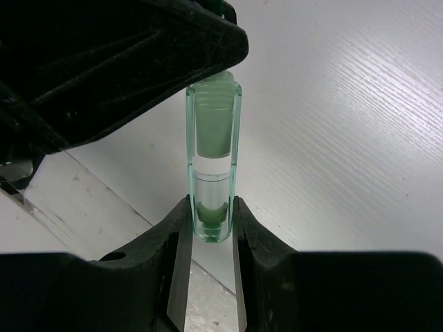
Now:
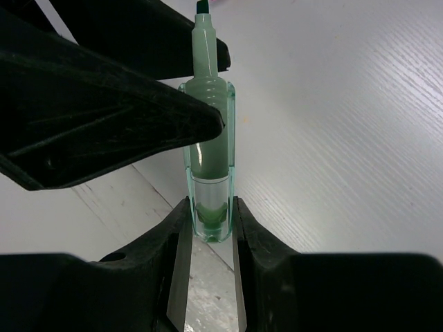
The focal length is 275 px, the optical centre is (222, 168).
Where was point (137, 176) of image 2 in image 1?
[114, 199]
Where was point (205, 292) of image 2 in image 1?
[202, 319]
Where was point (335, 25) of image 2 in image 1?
[310, 22]
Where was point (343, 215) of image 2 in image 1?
[340, 215]
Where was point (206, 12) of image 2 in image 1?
moved
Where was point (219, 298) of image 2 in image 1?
[217, 324]
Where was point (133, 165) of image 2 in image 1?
[108, 186]
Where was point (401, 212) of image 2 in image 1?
[397, 205]
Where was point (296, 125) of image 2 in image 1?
[281, 127]
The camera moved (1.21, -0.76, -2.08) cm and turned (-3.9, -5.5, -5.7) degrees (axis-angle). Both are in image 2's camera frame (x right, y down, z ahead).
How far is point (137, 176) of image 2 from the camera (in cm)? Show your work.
Match in image 1: (114, 199)
Lens distortion: small
With the camera's turn undone = (114, 199) rotated by (3.9, 5.5, 5.7) degrees = (142, 170)
Shift in y = 170 - 176 = -6 px, too small to triangulate
Depth ≈ 35.2 cm
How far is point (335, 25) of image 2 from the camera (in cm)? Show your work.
Match in image 1: (310, 22)
Lens distortion: small
With the camera's turn undone = (310, 22) rotated by (3.9, 5.5, 5.7) degrees = (361, 2)
Shift in x = 361 - 335 = 26 px
Pixels from centre = 361 - 222 = 139 px
Depth = (focal length * move right - pixels from centre * move ahead) / shift = (275 * 1.21 - 139 * (-2.08)) / 26 = (332.75 - (-289.12)) / 26 = 621.87 / 26 = 23.9 cm
